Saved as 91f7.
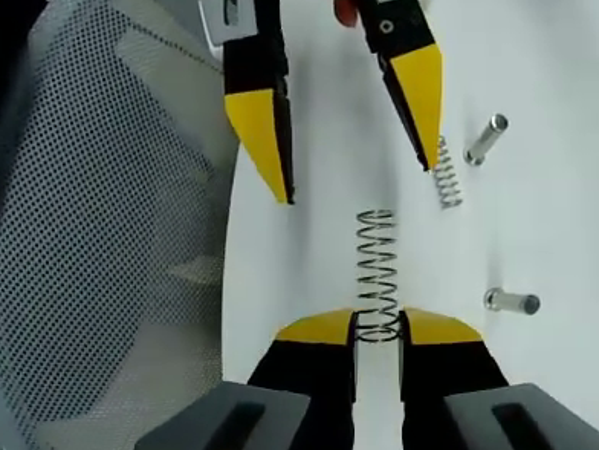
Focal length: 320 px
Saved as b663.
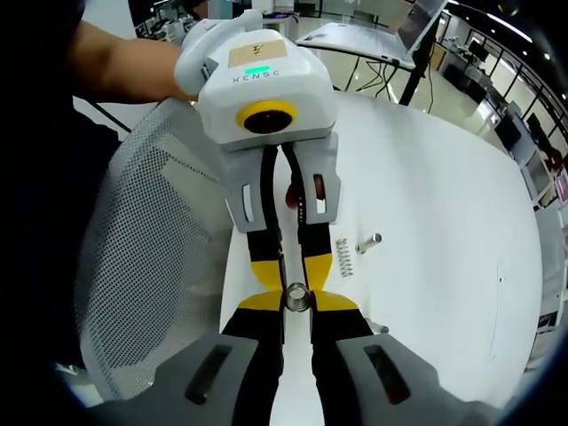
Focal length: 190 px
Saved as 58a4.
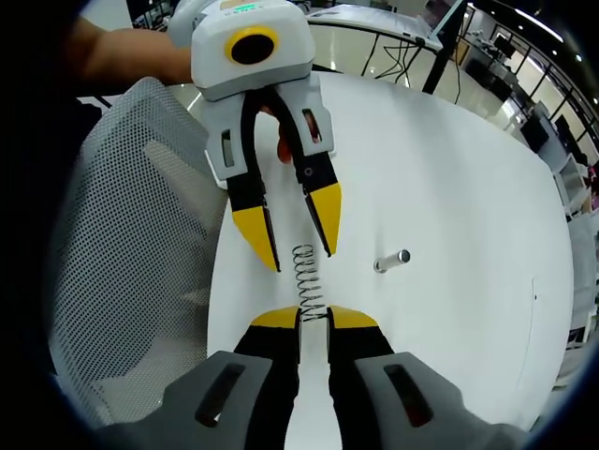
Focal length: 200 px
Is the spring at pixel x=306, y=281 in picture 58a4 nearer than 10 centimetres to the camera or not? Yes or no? No
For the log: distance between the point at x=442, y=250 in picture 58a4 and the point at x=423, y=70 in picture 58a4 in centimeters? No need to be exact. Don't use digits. Two hundred eighty-six centimetres
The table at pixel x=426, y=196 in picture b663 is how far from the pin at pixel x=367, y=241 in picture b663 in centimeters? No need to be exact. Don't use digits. Nineteen centimetres
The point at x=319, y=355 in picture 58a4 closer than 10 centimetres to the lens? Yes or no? No
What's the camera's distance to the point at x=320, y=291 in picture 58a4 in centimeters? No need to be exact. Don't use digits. Nineteen centimetres
